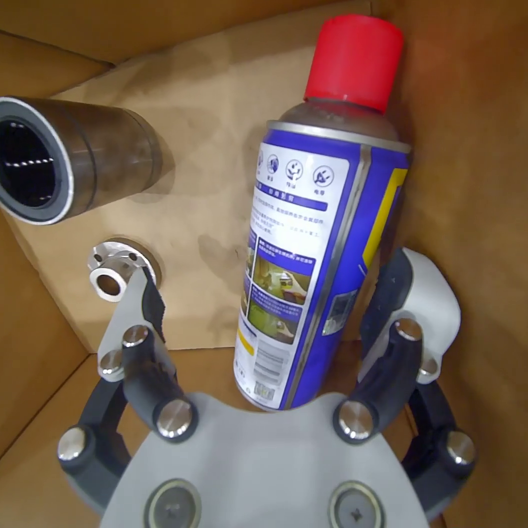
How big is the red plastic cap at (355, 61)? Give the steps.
True size: about 2.9 cm
Edges: (346, 100), (366, 16)
Size in the image = sqrt((366 - 346)^2 + (100 - 16)^2) = 86 px
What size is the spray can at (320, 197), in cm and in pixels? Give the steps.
True size: about 19.7 cm
Edges: (254, 403), (379, 19)
Size in the image = sqrt((379 - 254)^2 + (403 - 19)^2) = 404 px
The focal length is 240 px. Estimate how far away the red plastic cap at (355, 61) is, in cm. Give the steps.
Depth = focal length * true size / size in the image = 240 * 2.9 / 86 = 8.1 cm
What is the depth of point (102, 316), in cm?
21.5
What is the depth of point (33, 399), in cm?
18.7
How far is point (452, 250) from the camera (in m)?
0.084
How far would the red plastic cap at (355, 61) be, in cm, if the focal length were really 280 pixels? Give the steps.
Depth = focal length * true size / size in the image = 280 * 2.9 / 86 = 9.4 cm
